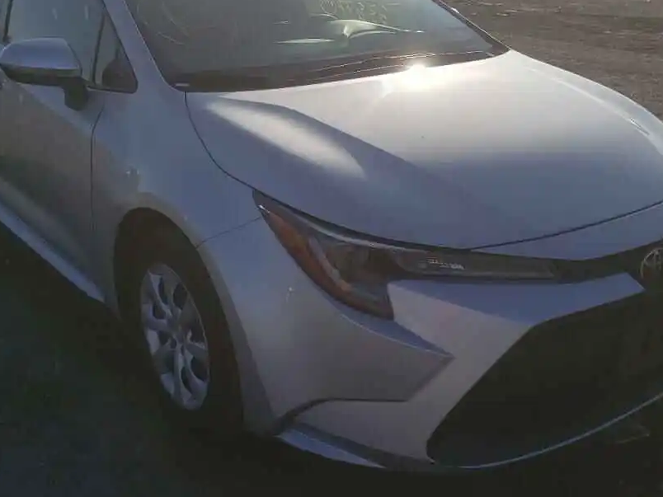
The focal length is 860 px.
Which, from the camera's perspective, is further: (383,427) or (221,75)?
(221,75)

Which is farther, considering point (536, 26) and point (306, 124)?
point (536, 26)

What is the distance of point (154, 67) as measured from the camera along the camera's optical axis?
2886mm

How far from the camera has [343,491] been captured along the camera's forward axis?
270 cm

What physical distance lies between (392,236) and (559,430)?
2.20 ft

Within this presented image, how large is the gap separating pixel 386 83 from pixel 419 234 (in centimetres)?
95

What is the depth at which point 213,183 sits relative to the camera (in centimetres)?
248

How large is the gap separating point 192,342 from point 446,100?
1.14 m

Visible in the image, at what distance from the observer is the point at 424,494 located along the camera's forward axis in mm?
2687

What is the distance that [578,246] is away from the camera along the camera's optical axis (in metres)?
2.25

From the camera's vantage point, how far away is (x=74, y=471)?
2.75 meters

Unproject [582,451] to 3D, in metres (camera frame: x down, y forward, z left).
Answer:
(0.65, 2.86, -0.81)

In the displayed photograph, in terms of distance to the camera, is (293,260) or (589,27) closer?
(293,260)

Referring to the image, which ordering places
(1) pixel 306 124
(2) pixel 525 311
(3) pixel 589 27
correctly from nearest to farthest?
1. (2) pixel 525 311
2. (1) pixel 306 124
3. (3) pixel 589 27

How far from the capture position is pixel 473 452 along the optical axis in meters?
2.23

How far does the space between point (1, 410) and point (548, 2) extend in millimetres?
13852

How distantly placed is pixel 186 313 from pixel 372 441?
73cm

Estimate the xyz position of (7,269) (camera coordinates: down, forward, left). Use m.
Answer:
(0.10, 4.18, 1.59)

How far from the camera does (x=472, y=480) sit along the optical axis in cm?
275

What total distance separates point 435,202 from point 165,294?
0.98 meters

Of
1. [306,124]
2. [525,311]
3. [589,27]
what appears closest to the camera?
[525,311]

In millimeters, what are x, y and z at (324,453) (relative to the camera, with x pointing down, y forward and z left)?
(553, 2353, 20)

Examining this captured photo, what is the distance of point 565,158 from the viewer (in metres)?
2.54
